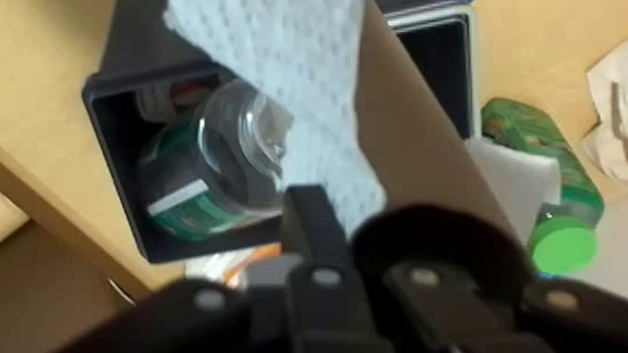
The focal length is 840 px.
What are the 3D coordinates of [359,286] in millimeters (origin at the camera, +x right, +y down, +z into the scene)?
(6, 17, 130)

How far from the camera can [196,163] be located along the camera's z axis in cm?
45.0

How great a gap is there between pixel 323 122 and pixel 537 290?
5.3 centimetres

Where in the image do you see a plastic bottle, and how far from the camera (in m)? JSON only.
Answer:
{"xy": [210, 157], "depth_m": 0.442}

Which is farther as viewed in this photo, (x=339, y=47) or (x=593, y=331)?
(x=339, y=47)

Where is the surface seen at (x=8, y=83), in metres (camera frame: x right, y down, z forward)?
(-0.326, -0.099, 0.854)

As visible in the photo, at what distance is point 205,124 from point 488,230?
312 mm

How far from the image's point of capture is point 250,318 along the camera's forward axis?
0.124 m

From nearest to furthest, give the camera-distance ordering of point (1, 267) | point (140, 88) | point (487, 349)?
point (487, 349) → point (140, 88) → point (1, 267)

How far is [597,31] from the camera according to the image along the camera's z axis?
0.916m

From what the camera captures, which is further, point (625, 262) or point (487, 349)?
point (625, 262)

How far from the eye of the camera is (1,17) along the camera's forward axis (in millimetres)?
805

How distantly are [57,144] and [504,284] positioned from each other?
831 millimetres

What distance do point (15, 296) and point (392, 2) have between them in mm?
952

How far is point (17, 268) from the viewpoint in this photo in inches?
50.26

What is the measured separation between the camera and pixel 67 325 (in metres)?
1.149

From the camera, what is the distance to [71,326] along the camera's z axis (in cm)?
114.4

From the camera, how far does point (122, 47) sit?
0.497 m
